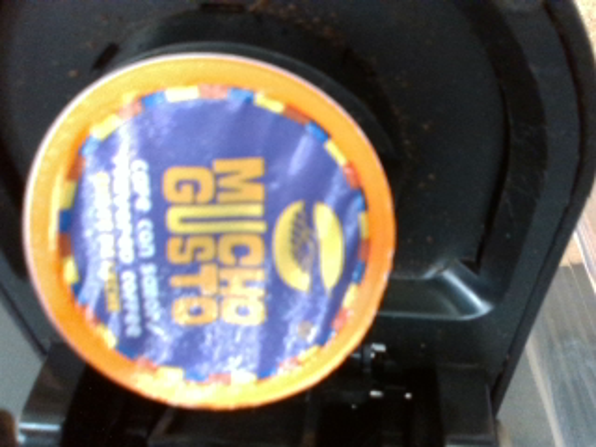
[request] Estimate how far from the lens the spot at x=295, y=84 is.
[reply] Around 7.1 centimetres.
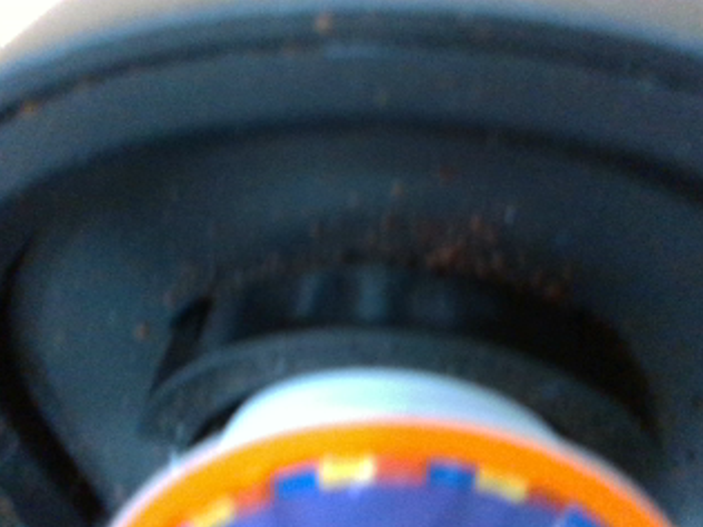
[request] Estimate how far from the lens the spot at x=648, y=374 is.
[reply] Around 7.0 centimetres.
